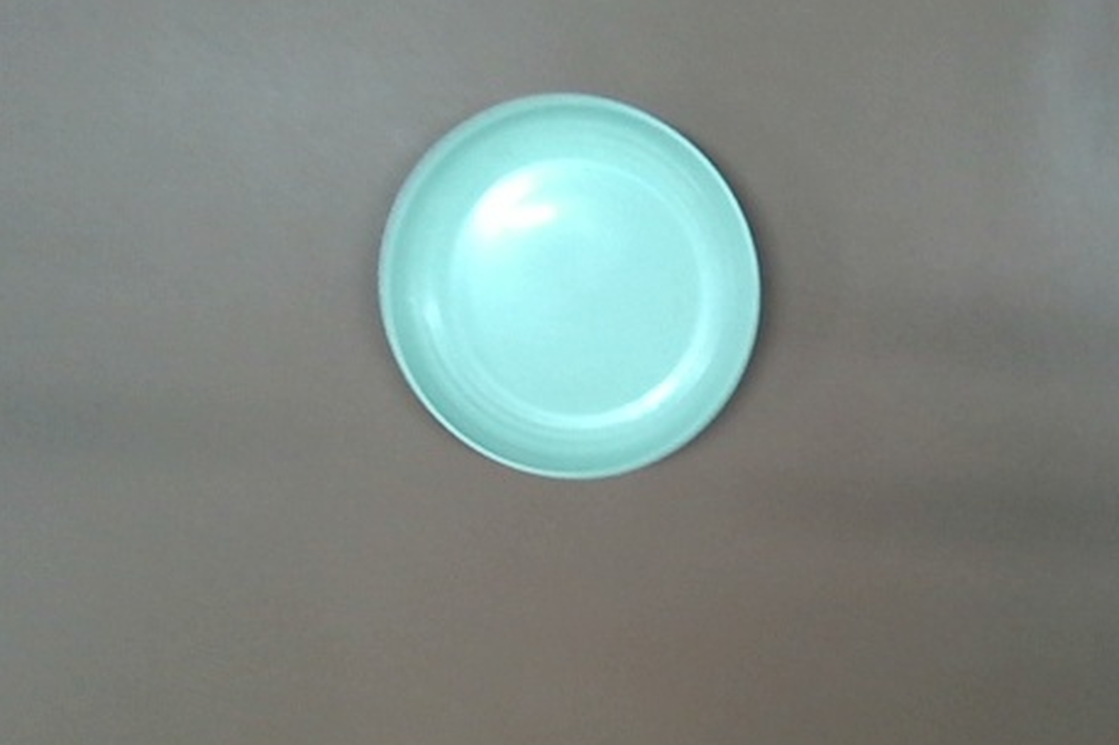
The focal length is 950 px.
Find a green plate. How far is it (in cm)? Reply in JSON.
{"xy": [572, 284], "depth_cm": 52.2}
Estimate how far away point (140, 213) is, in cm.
51.7
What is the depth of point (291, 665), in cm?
58.7
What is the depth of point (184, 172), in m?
0.511
